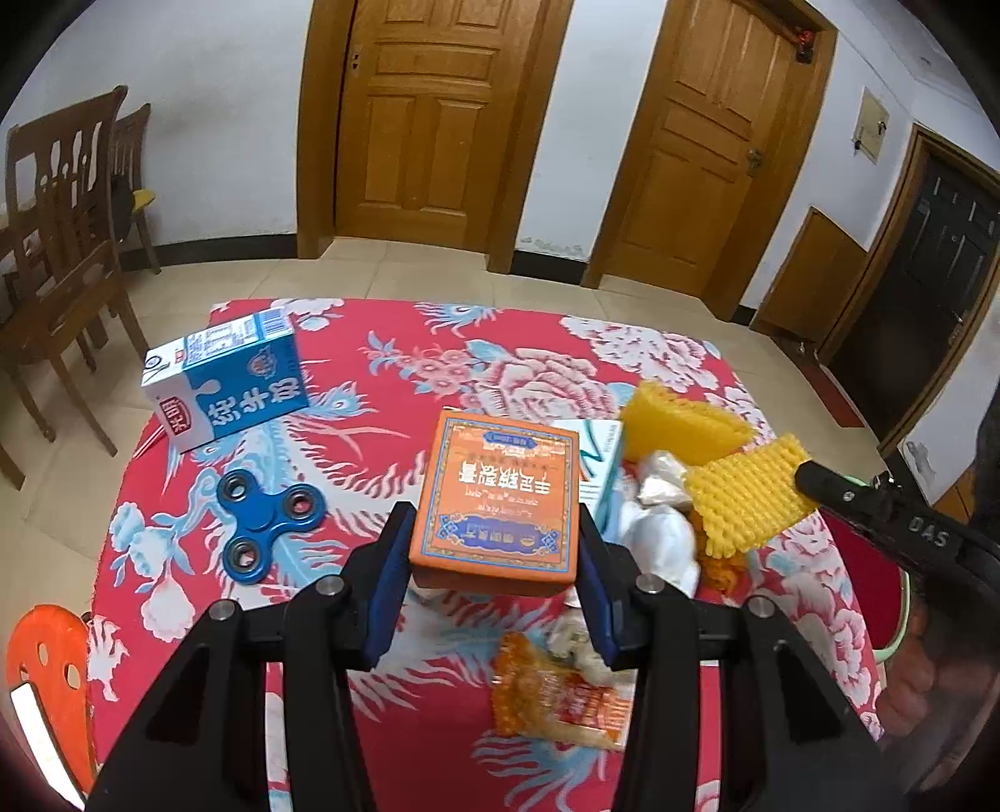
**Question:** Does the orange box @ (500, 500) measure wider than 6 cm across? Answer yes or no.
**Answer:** No.

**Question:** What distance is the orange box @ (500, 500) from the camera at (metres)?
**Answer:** 0.101

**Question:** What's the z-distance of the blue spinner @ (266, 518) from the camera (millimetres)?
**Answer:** 176

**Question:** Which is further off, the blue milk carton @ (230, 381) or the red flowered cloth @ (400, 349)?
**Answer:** red flowered cloth

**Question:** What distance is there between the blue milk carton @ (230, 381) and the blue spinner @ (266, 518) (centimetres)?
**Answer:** 8.9

